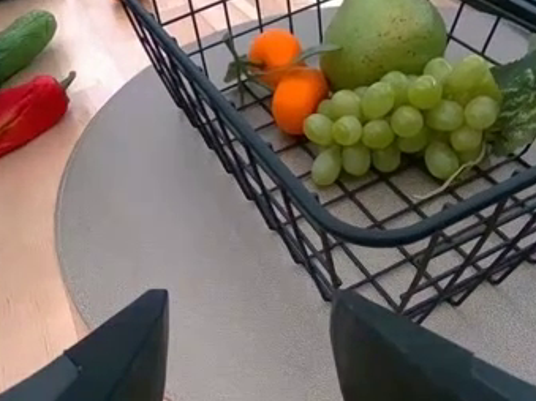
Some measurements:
what's the in-plane offset to the cucumber located at (19,46) from the tool tip's line
(in inches) Positive means left and down.
6.9, -2.2

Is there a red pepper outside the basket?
Yes, a red pepper is lying outside the basket on the left.

How big is the gap between the gripper tips and the green pear located at (391,13) in inches?
9.4

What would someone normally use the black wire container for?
Holding or carrying items

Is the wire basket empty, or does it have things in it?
It has things in it

Along the approach axis only, how far from the fingertips to the cucumber located at (19,46) in inches?
14.6

